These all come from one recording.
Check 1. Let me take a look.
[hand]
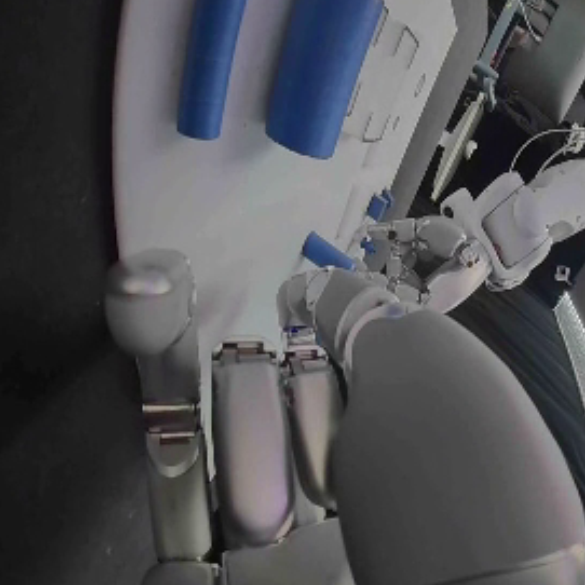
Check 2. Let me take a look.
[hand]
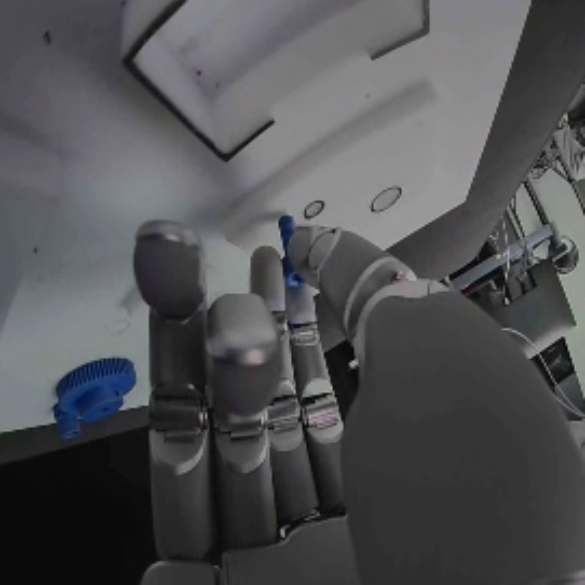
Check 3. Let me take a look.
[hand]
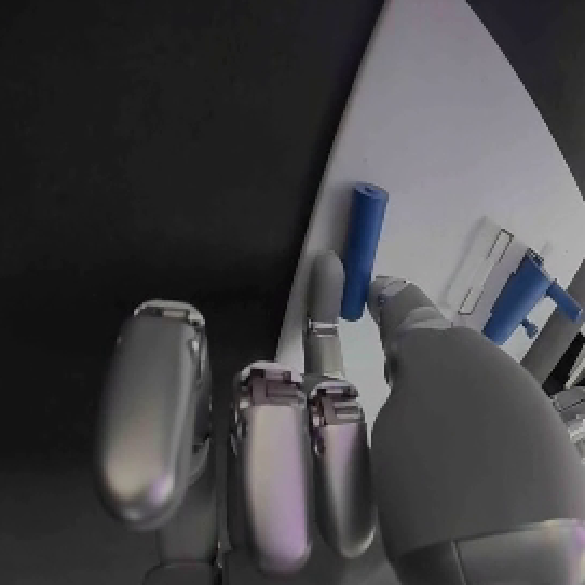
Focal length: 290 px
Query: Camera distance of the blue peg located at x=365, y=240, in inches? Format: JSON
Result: {"result_in": 4.5}
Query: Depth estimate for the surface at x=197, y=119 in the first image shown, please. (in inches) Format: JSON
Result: {"result_in": 3.3}
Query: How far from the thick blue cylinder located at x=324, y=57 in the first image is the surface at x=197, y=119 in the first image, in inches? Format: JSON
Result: {"result_in": 2.0}
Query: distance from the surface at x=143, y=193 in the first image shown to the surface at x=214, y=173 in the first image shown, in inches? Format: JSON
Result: {"result_in": 1.3}
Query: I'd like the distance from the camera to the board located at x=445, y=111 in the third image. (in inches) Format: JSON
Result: {"result_in": 4.4}
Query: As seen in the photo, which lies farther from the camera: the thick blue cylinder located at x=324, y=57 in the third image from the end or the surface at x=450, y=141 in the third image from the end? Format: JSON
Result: {"result": "surface at x=450, y=141 in the third image from the end"}
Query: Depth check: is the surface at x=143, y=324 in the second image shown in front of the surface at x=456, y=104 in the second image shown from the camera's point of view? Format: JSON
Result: {"result": false}
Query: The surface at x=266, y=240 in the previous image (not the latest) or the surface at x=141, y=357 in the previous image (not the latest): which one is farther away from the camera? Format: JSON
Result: {"result": "surface at x=141, y=357 in the previous image (not the latest)"}
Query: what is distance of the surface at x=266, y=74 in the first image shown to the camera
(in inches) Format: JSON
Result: {"result_in": 4.4}
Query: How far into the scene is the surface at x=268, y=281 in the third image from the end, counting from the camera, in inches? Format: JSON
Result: {"result_in": 8.0}
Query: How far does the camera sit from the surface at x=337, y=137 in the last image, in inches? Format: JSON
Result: {"result_in": 4.2}
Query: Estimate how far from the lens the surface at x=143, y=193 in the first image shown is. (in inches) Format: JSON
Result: {"result_in": 3.6}
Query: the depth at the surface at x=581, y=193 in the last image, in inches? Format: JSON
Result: {"result_in": 7.3}
